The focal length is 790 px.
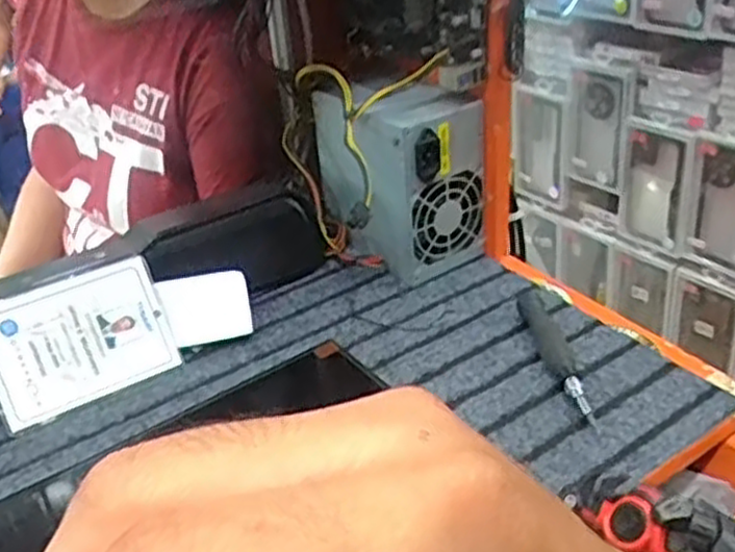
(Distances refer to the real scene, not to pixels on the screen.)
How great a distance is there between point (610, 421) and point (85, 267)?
41.4cm

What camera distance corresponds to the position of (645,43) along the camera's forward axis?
107.0cm

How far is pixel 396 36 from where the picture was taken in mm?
648

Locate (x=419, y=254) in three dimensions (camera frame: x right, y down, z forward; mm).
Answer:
(45, -19, 689)

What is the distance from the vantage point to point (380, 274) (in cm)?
72.7

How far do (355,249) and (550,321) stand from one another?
8.77 inches

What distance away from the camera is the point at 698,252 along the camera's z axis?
1129 millimetres

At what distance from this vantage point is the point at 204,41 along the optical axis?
73.9 centimetres

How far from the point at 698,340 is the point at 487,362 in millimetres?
713

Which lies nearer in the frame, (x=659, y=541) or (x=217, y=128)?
(x=659, y=541)

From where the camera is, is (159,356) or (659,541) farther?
(159,356)

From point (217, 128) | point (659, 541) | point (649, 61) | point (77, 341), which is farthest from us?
point (649, 61)

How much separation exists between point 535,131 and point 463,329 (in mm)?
747

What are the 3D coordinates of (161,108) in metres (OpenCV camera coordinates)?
(-0.203, -0.165, 0.776)

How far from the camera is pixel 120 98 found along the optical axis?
32.64 inches

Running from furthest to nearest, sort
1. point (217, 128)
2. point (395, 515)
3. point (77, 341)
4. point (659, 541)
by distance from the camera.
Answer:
point (217, 128)
point (77, 341)
point (659, 541)
point (395, 515)

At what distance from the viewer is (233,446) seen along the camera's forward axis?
12.8cm

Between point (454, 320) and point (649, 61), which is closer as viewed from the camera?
point (454, 320)

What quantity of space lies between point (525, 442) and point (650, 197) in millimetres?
747

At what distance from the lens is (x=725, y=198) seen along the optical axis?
1.055 m

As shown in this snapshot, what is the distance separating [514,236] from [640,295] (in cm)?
60.2

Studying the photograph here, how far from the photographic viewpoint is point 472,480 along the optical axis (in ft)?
0.388

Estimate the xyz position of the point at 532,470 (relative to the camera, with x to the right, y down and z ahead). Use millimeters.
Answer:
(107, 126, 511)
